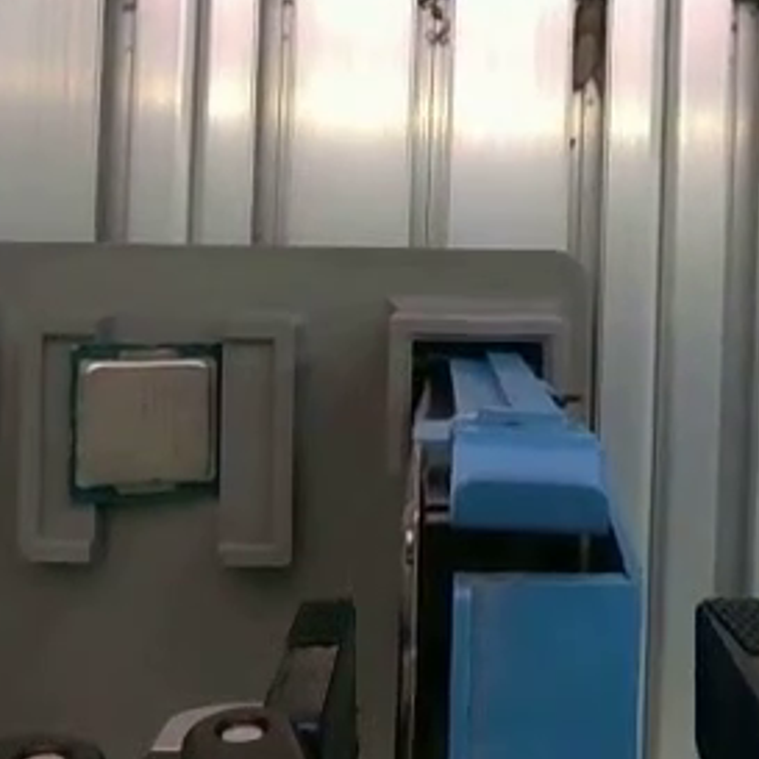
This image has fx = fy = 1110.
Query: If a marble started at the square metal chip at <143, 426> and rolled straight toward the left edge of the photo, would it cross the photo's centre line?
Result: No.
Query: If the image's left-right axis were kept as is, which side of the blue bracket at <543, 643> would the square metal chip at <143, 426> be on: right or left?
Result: Left.
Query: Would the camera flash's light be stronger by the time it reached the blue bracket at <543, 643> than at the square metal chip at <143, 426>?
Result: Yes.
